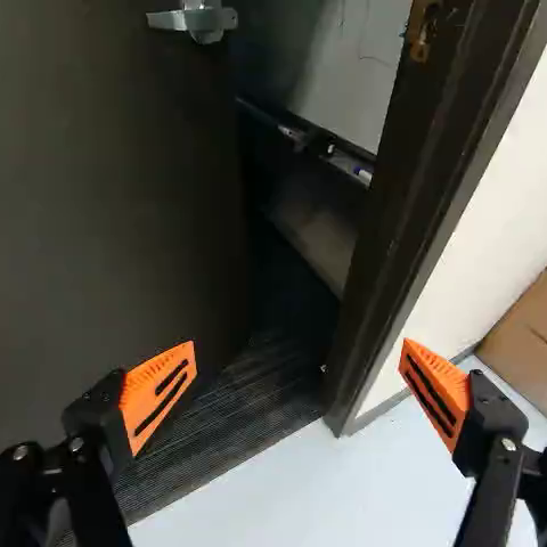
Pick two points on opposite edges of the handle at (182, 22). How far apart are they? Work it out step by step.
True size ~ 13.9 cm
Edge pixels: (147, 22), (237, 22)
Apparent size = 237 - 147 = 90 px
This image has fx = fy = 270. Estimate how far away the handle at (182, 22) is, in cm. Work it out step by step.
Depth = focal length * true size / apparent size = 270 * 13.9 / 90 = 41.7 cm
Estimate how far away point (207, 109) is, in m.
0.547
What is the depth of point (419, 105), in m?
0.329
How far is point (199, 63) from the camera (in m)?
0.493
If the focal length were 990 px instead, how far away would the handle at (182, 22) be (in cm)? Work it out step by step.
Depth = focal length * true size / apparent size = 990 * 13.9 / 90 = 152.9 cm
